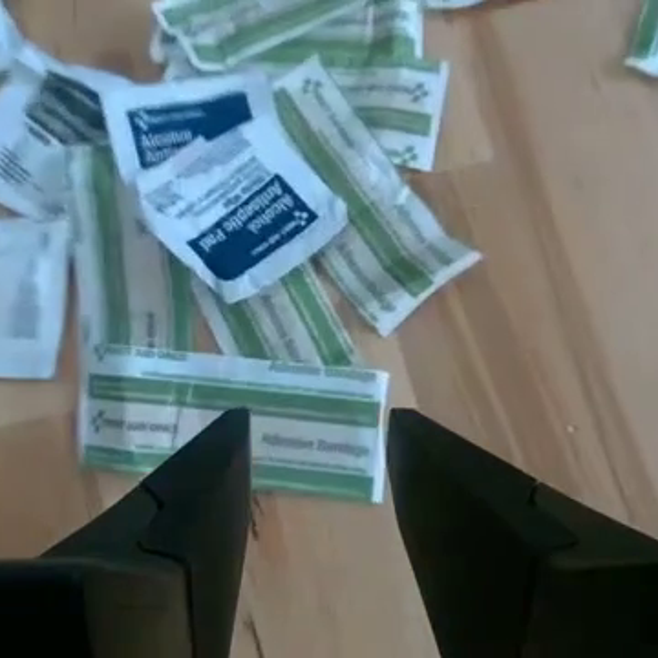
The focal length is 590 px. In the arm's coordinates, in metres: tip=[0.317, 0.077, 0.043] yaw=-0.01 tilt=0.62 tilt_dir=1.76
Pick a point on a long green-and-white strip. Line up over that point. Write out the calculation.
Long green-and-white strip: at (311, 435)
Spot straight below the gripper: (338, 444)
Error right in the image ≈ -0.007 m
Error up in the image ≈ 0.003 m
Image right, in the arm's axes = (cos(yaw), sin(yaw)) = (cos(-0.01), sin(-0.01)) = (1.000, -0.010)
Image up, in the arm's axes = (-sin(yaw), cos(yaw)) = (0.010, 1.000)
Move = error right × image right + error up × image up = -0.007 × (1.000, -0.010) + 0.003 × (0.010, 1.000) = (-0.007, 0.003) m
Target = tip + move = (0.317, 0.077) + (-0.007, 0.003) = (0.310, 0.080) m
Distance to move = √((-0.007)² + 0.003²) = 0.008 m
Already lined up (within 0.02 m)? 0.008 < 0.02, so yes
